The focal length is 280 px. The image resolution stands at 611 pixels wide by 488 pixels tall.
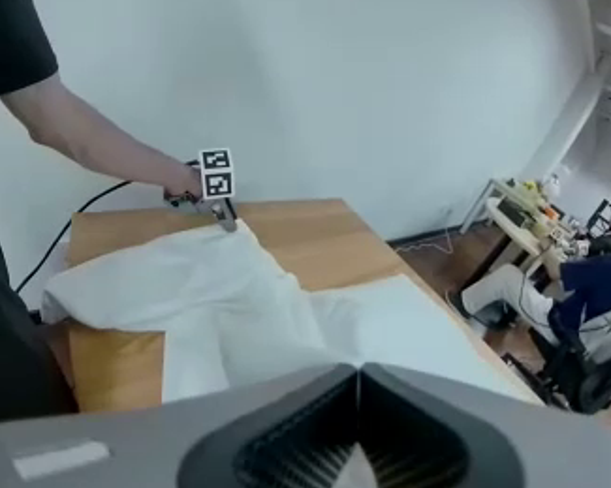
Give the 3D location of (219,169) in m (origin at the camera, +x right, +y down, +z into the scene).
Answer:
(-0.195, -0.162, 0.620)

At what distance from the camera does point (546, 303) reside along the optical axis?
1182 millimetres

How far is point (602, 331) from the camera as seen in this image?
2.704 feet

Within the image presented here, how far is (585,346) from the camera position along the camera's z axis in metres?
0.892

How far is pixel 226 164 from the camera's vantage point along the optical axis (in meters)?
0.633

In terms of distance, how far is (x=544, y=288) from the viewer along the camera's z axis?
1.500 meters

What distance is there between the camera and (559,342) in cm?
104.5

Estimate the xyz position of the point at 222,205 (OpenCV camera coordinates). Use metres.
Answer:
(-0.188, -0.085, 0.640)

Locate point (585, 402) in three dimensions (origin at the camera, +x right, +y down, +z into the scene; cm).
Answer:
(124.4, 78.1, 82.9)

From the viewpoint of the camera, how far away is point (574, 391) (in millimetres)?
893

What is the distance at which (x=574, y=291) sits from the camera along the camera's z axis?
1.013 metres

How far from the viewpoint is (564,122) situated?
2.535 m
